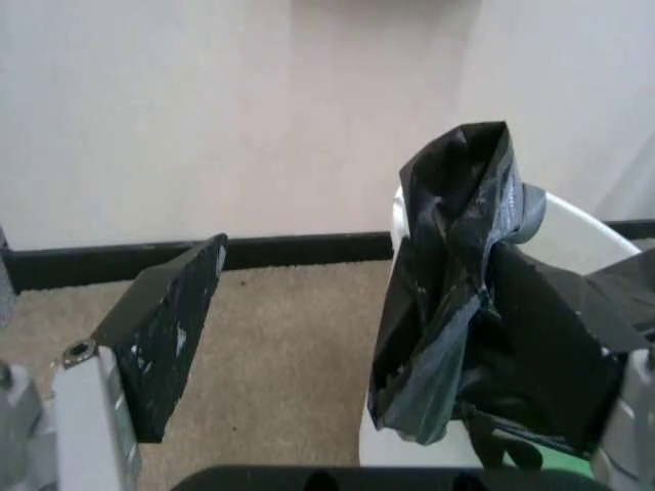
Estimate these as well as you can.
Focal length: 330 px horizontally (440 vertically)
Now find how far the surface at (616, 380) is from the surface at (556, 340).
Roughly 1.5 cm in a straight line.
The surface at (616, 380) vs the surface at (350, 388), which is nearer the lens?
The surface at (616, 380) is the nearer one.
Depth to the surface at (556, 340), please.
8.7 cm.
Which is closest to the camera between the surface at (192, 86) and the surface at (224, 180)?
The surface at (192, 86) is nearer.
